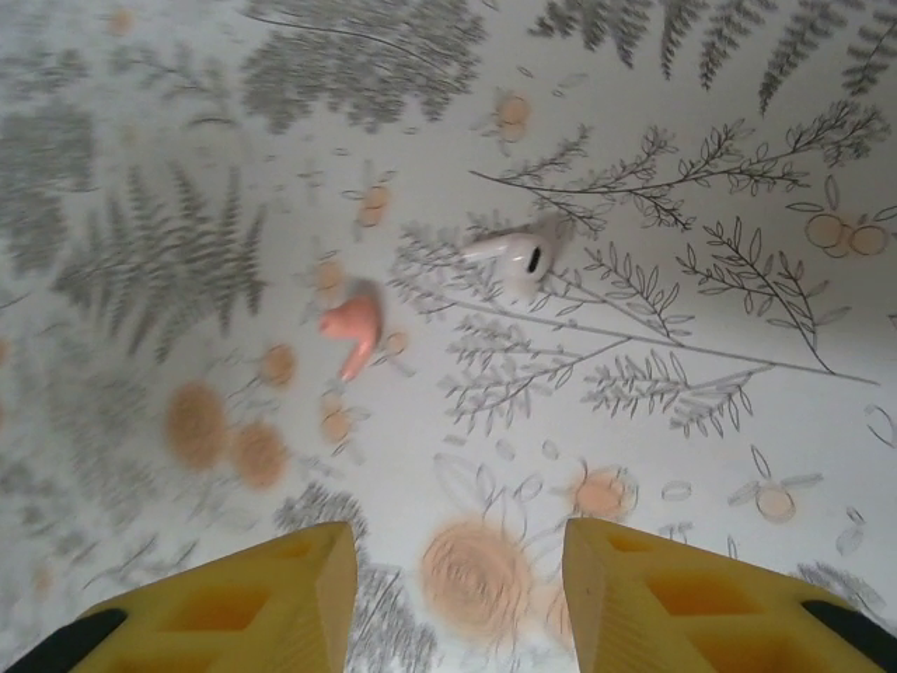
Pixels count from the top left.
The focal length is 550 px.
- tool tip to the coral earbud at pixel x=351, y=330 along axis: 11.5 centimetres
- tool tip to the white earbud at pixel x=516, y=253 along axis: 11.0 centimetres
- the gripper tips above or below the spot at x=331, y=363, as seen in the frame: below
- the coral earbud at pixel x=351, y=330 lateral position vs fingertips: left by 3.8 centimetres
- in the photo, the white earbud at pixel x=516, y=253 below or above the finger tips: above
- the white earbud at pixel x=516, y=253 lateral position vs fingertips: right by 2.1 centimetres
